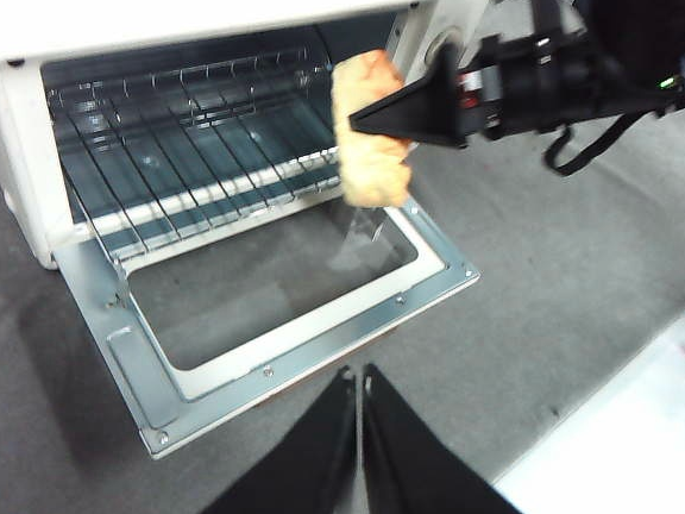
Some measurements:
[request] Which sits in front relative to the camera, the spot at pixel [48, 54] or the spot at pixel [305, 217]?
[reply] spot at pixel [48, 54]
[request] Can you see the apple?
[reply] no
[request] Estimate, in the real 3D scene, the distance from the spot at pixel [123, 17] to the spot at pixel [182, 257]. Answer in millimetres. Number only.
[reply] 213
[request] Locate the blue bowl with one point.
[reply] not visible
